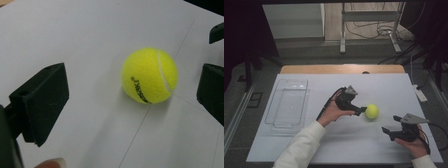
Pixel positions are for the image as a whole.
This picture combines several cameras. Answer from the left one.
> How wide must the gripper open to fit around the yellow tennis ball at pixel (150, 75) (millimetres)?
about 61 millimetres
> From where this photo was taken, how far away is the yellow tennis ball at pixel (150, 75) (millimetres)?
about 152 millimetres
